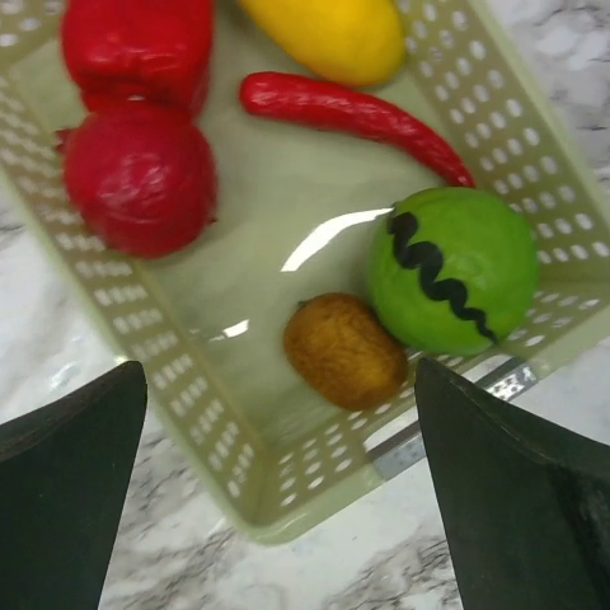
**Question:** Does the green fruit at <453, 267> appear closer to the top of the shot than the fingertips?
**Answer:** yes

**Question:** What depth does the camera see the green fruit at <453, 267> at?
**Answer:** 21.1 cm

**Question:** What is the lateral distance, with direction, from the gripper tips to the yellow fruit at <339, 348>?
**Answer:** right: 2.7 cm

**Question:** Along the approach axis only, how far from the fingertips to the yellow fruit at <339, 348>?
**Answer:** 6.4 cm

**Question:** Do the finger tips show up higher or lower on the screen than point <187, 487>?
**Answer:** higher

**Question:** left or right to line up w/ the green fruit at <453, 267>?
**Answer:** right

